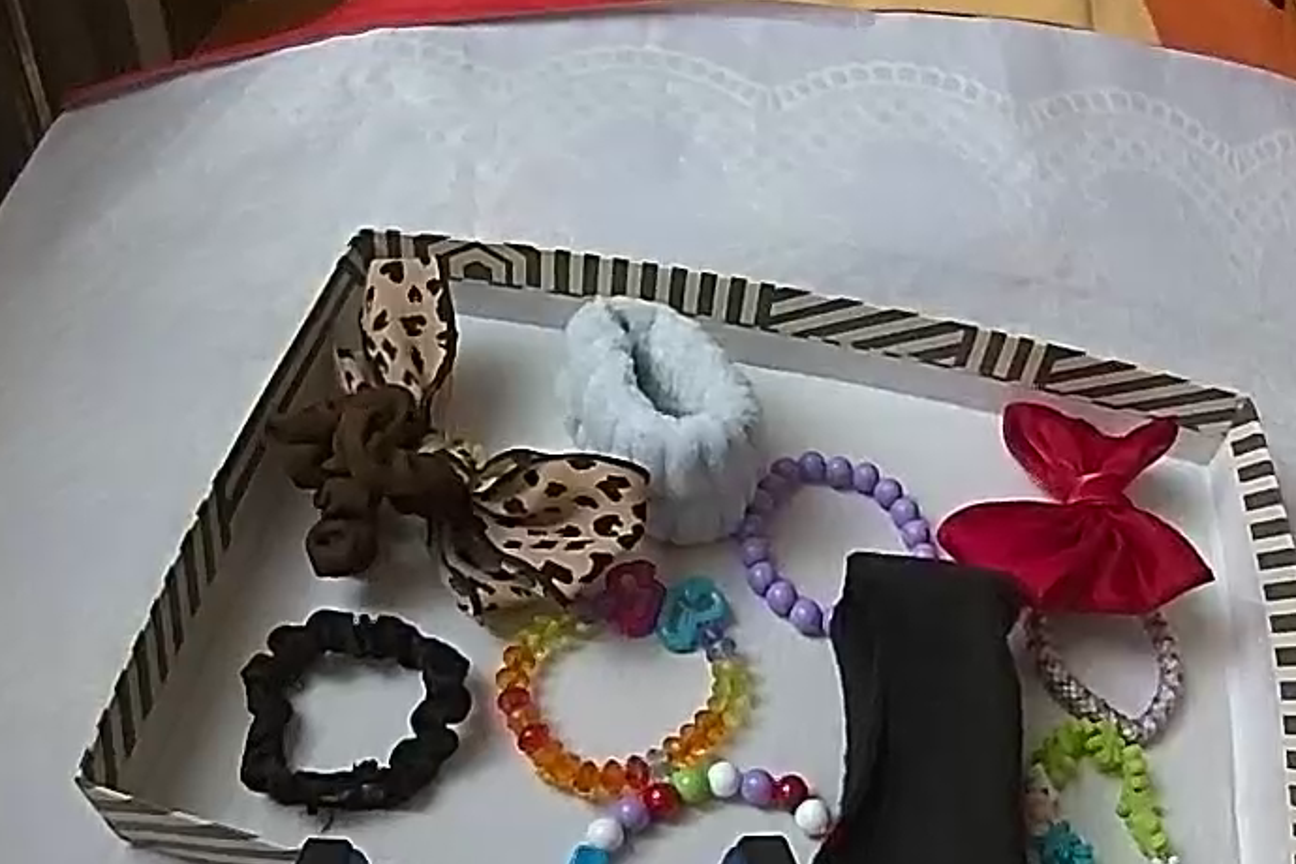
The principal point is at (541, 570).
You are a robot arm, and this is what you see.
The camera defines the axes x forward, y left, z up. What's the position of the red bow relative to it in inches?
(12.7, -6.2, 0.3)

